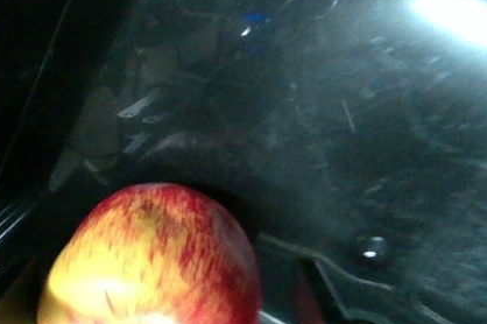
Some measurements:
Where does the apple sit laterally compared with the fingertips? Left: 0.001 metres
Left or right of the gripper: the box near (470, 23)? Right
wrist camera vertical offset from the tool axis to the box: Up: 0.096 metres
